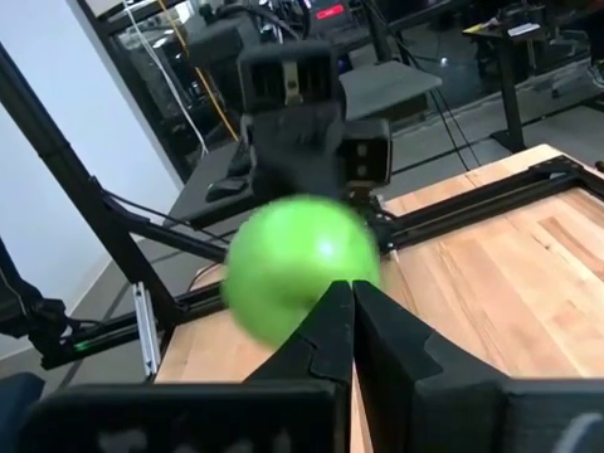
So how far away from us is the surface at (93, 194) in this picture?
About 63.0 cm.
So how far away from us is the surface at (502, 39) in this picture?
About 212.0 cm.
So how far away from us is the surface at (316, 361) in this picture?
About 6.3 cm.
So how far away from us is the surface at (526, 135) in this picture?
About 275.1 cm.
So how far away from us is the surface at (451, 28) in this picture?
About 328.4 cm.
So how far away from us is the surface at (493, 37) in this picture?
About 219.7 cm.
